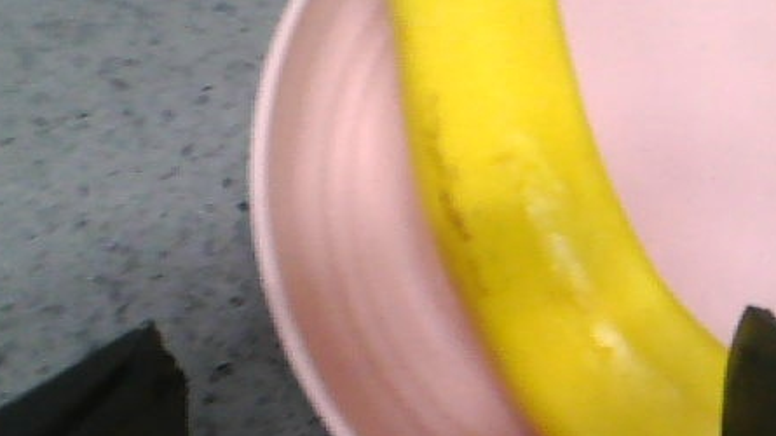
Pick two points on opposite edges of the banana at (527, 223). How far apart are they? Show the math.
Physical size ~ 3.7 cm
Edges: (444, 260), (612, 187)
Apparent size = sqrt((612 - 444)**2 + (260 - 187)**2) = 183 px
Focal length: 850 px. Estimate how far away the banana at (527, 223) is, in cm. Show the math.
Distance = focal length * physical size / apparent size = 850 * 3.7 / 183 = 17.2 cm
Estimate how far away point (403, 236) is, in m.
0.202
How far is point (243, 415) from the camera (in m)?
0.189
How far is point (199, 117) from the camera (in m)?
0.208
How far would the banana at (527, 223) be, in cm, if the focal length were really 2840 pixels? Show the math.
Distance = focal length * physical size / apparent size = 2840 * 3.7 / 183 = 57.4 cm
